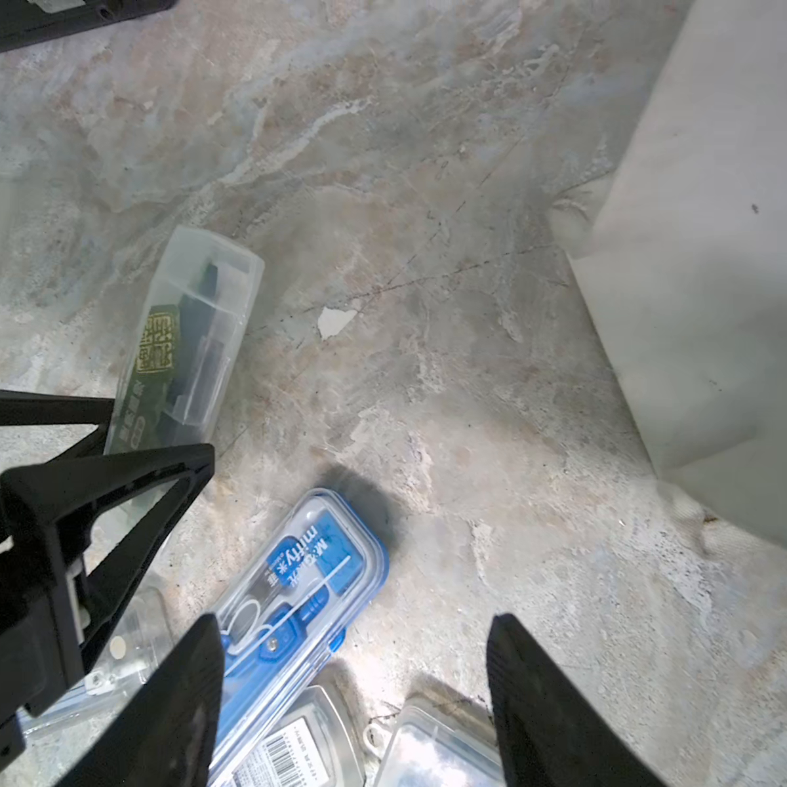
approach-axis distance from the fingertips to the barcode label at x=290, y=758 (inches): 2
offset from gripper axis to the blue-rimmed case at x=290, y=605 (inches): left by 1, down by 3
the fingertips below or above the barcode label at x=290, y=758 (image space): above
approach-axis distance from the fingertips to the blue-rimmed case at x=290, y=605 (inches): 3
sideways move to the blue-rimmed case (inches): left by 1
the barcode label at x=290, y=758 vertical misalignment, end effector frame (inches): down by 6
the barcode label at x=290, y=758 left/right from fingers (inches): left by 1
